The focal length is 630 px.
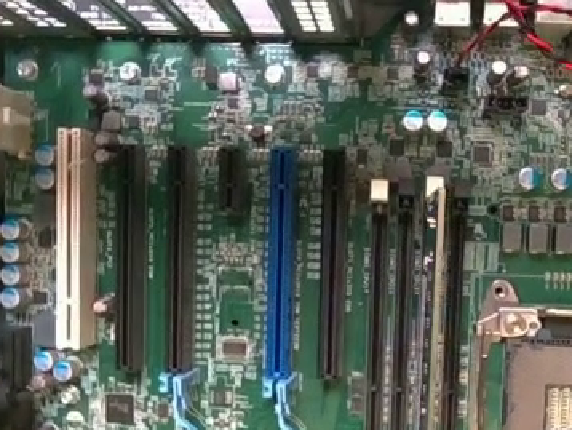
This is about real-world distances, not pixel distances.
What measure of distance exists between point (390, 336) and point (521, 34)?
0.425ft

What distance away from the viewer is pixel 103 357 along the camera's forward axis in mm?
268

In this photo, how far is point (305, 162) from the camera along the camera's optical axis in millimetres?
257

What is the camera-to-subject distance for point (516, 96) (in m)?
0.23

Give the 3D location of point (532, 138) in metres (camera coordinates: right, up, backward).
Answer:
(0.098, 0.031, -0.242)

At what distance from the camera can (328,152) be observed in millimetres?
248

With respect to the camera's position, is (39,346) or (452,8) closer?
(452,8)

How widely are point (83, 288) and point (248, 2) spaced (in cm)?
12.6

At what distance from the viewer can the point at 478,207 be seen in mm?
245

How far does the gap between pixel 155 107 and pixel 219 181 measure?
41mm

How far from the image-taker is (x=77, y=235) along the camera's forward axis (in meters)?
0.26

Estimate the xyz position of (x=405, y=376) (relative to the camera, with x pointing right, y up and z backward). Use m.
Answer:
(0.048, -0.065, -0.245)

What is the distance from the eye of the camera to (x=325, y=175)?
9.77 inches

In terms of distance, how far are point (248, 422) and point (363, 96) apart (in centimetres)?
14.1

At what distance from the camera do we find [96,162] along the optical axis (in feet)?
0.87

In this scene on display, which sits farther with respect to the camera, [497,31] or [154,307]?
[154,307]

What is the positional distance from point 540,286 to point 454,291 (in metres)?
0.04

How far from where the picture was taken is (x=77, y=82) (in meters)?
0.27

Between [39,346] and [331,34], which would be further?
[39,346]

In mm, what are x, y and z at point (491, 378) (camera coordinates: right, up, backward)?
(82, -65, -240)

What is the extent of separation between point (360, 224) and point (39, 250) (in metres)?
0.13
